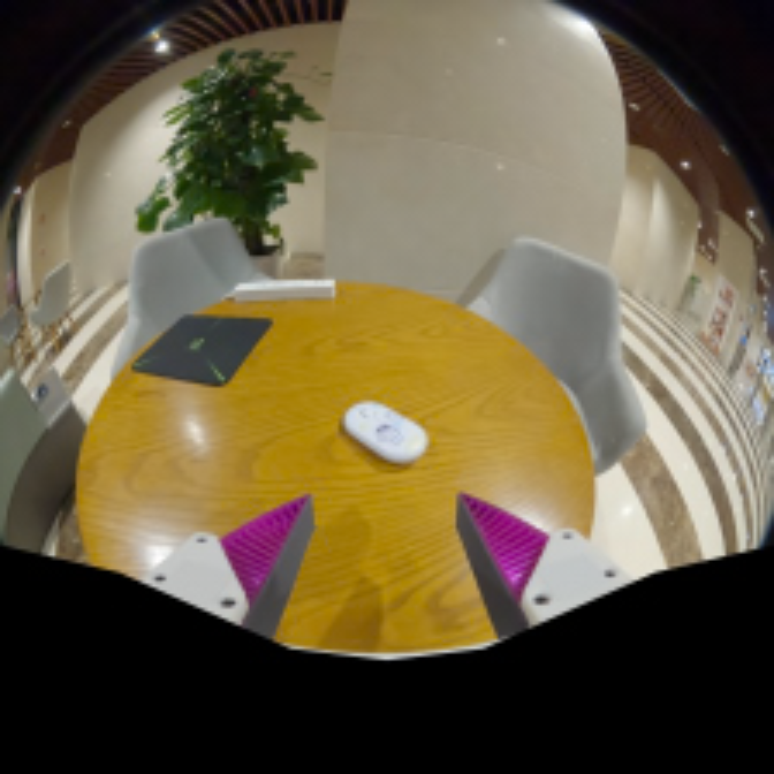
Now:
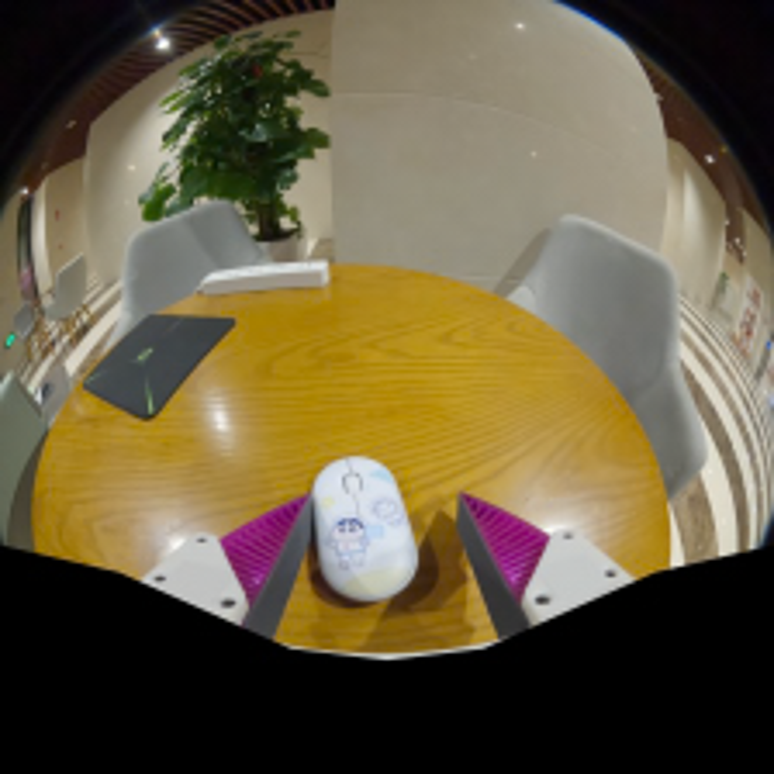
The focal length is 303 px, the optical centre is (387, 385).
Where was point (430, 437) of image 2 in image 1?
[419, 386]
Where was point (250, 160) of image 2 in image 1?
[241, 180]
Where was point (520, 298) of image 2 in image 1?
[477, 308]
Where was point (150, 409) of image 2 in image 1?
[221, 378]
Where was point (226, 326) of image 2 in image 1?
[265, 325]
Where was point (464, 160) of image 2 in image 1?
[435, 193]
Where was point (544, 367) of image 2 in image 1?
[488, 351]
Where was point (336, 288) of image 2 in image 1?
[341, 300]
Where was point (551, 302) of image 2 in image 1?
[503, 310]
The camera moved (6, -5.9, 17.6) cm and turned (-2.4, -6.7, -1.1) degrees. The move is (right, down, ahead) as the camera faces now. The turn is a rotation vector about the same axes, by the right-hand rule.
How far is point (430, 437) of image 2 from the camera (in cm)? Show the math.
Match in image 1: (419, 386)
Lens distortion: small
Without the rotation = (419, 386) rotated by (2.4, 6.7, 1.1) degrees = (456, 374)
Shift in y = 374 - 437 = -63 px
Pixels from centre = 374 - 385 = -11 px
Depth = (focal length × move down - pixels from centre × move ahead) / shift = (303 × (-5.9) - (-11) × 17.6) / (-63) = (-1787.7 - (-193.6)) / (-63) = -1594.1 / (-63) = 25.3 cm
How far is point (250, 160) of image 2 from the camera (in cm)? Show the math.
Match in image 1: (241, 180)
Lens distortion: too large to triangulate
Depth by eye ≈ 107.7 cm
